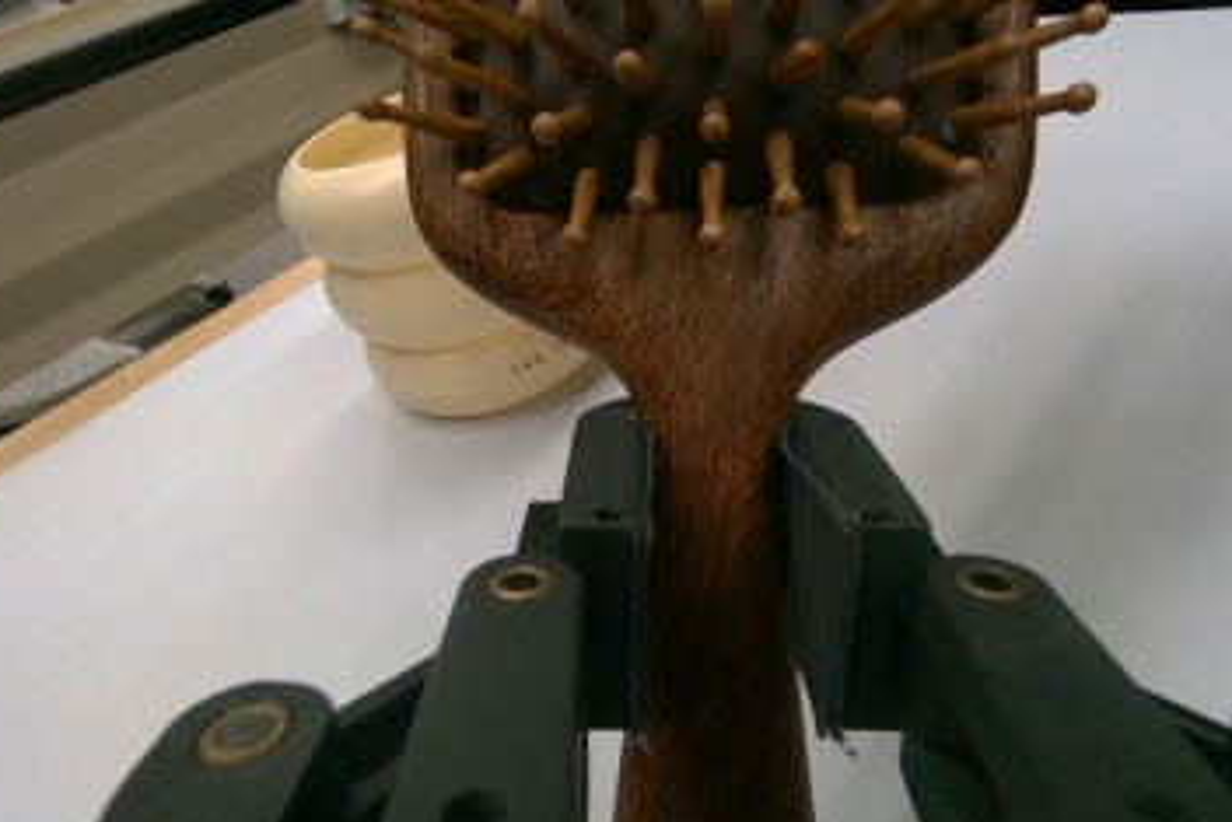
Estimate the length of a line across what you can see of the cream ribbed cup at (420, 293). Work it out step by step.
Physical size ≈ 11.4 cm
Edge pixels: (297, 148), (517, 407)
Size in the image = sqrt((517 - 297)^2 + (407 - 148)^2) = 340 px
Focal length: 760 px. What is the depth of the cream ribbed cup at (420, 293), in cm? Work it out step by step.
Depth = focal length * physical size / size in the image = 760 * 11.4 / 340 = 25.5 cm
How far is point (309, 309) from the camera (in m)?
0.405
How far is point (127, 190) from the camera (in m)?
1.203
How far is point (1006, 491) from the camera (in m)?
0.204
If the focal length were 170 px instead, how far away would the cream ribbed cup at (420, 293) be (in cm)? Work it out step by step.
Depth = focal length * physical size / size in the image = 170 * 11.4 / 340 = 5.7 cm
